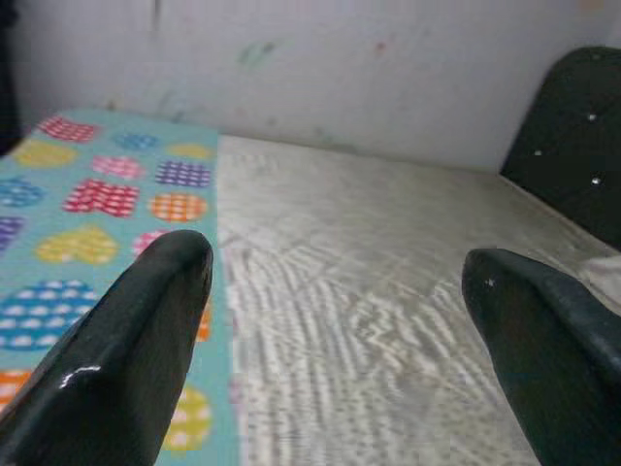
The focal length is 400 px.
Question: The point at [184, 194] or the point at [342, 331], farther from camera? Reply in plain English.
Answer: Probably the point at [184, 194].

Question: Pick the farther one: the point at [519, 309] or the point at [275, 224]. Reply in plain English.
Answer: The point at [275, 224] lies farther out.

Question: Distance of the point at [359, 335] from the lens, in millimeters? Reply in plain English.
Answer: The point at [359, 335] sits about 644 millimeters away.

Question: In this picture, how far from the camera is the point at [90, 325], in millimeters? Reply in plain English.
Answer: Approximately 63 millimeters.

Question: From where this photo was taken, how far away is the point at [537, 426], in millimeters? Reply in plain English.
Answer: About 73 millimeters from the camera.

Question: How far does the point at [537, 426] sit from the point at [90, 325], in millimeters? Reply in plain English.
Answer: About 81 millimeters.

